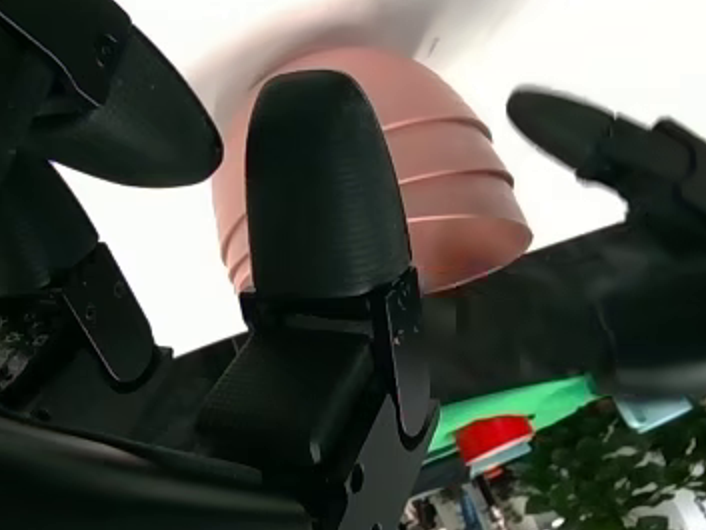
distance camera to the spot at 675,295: 10.0 in
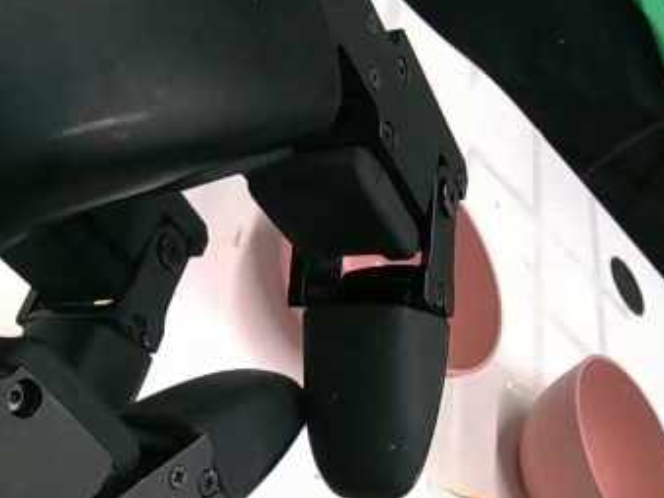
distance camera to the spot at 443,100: 22.2 in
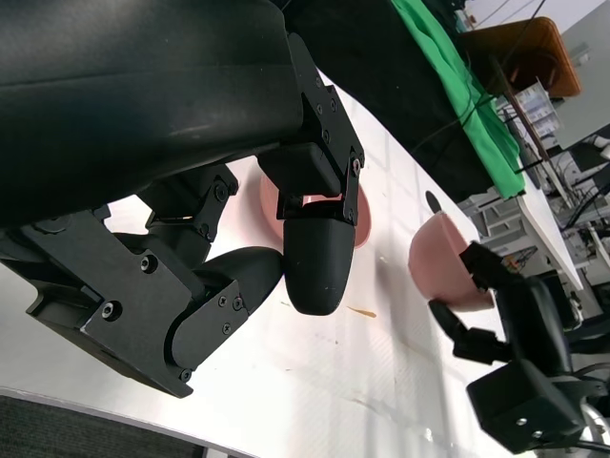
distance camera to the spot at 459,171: 40.6 in
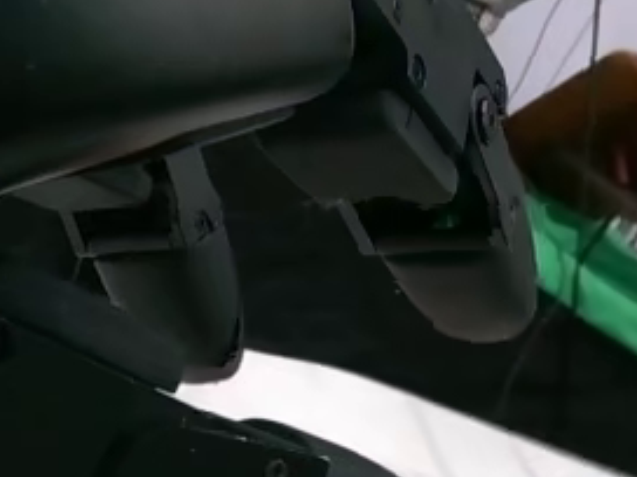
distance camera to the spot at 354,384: 25.3 in
